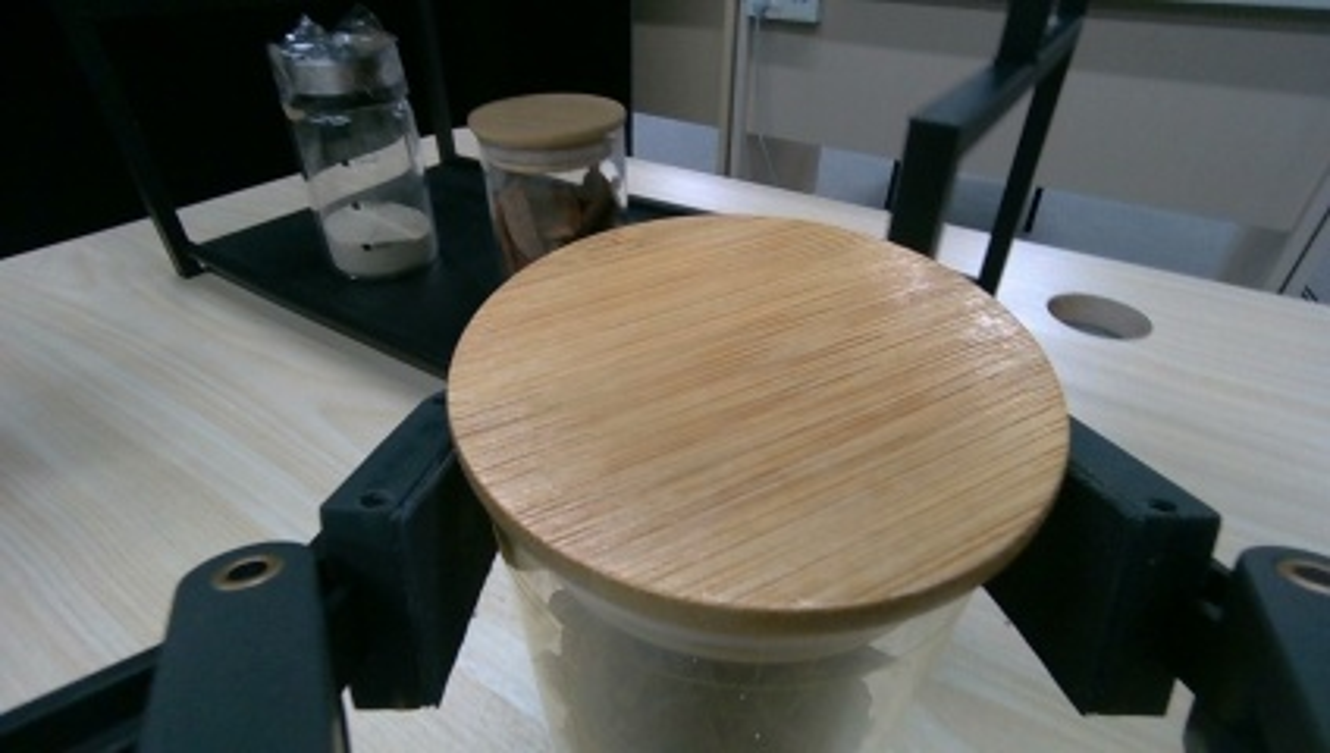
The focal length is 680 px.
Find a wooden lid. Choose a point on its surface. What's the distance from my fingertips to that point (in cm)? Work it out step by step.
Where the fingertips would meet: pixel (717, 417), depth ≈ 11.2 cm
Wooden lid: pixel (760, 412), depth ≈ 6.2 cm
Forward = object depth − fingertip depth = 6.2 − 11.2 = -5.0 cm
Right of the fingertips ≈ 0.0 cm
Down from the fingertips ≈ -0.3 cm
Straight-line distance = √(forward² + right² + down²) = √((-5.0)² + 0.0² + (-0.3)²) = 5.0 cm
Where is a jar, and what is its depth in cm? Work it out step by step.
Position in the image: (547, 133)
Edge pixels: (487, 190), (622, 159)
Apparent size = √((622 − 487)² + (190 − 159)²) = 139 px
True size ≈ 6.0 cm
Depth = focal length × true size ÷ apparent size = 680 × 6.0 ÷ 139 = 29.4 cm
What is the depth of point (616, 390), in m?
0.06
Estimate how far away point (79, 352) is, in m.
0.32
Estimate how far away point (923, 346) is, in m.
0.07
